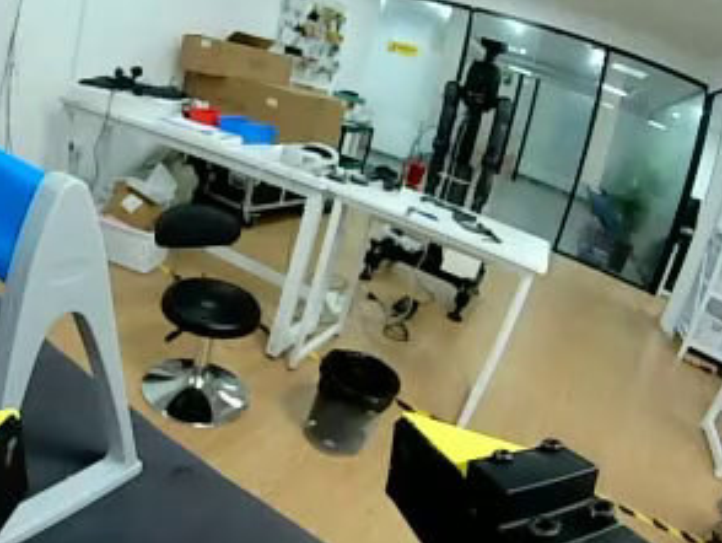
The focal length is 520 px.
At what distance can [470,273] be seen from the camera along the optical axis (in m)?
3.019

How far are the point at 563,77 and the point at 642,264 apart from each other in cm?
214.3

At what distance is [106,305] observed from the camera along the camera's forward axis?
0.943 feet

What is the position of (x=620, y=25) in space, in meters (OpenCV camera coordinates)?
(2.977, -2.449, 4.629)

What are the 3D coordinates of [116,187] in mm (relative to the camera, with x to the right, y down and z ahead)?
(-1170, -406, 2281)

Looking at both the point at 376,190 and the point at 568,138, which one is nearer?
the point at 376,190

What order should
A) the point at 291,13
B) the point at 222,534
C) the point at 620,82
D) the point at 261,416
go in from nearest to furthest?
the point at 222,534
the point at 261,416
the point at 291,13
the point at 620,82

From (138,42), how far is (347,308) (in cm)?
209.5

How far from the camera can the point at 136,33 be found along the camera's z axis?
2.770 metres

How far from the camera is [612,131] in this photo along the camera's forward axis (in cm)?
500.9

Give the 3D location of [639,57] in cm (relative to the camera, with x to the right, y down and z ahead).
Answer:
(314.9, -210.2, 463.5)

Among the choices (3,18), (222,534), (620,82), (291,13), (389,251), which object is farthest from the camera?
(620,82)

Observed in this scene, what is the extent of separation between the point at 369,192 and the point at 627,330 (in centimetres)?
296.8

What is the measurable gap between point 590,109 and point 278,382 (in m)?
4.711

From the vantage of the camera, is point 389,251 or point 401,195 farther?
point 389,251

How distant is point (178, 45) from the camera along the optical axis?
10.275ft

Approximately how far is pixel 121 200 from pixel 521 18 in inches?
186.83

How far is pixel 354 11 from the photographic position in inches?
202.34

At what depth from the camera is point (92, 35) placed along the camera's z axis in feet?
8.123

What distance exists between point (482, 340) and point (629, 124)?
359.3 cm

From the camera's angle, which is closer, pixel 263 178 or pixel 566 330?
pixel 263 178

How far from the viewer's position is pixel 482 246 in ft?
5.235

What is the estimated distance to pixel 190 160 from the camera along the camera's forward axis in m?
3.261
